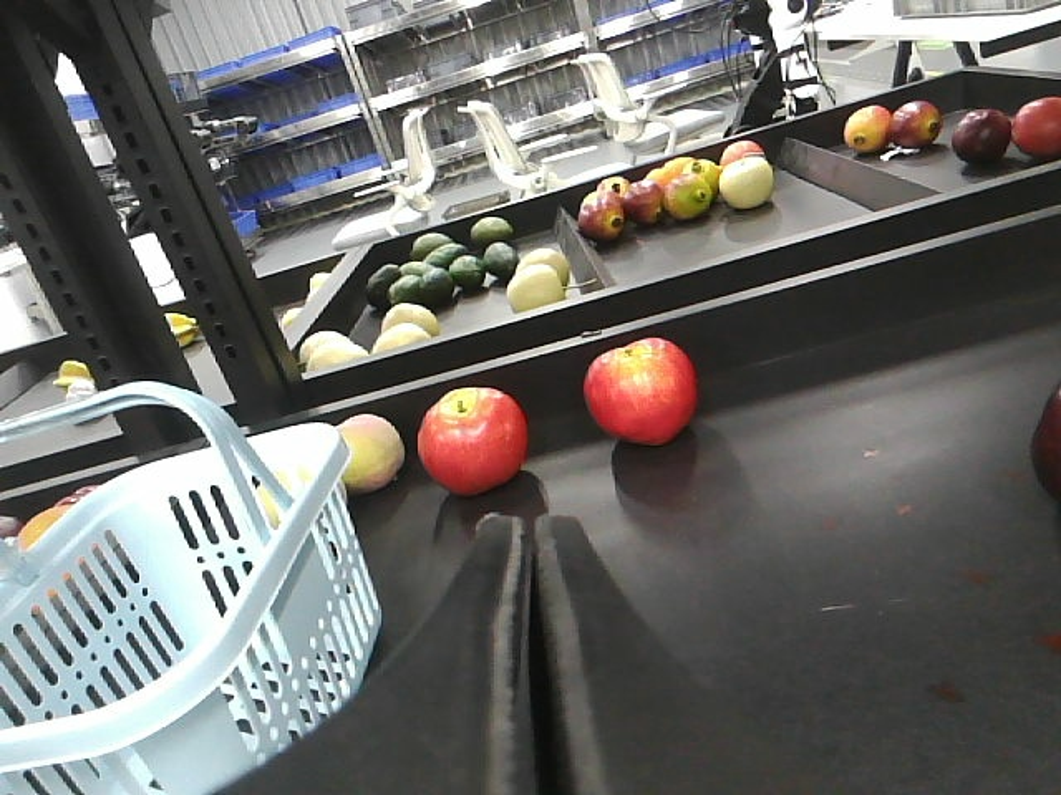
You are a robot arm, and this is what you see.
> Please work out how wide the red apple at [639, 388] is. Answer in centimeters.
My estimate is 9.7 centimeters.
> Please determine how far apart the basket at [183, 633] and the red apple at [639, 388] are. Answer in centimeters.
Roughly 39.6 centimeters.
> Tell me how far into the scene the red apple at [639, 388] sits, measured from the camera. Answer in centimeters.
The red apple at [639, 388] sits about 68.2 centimeters away.
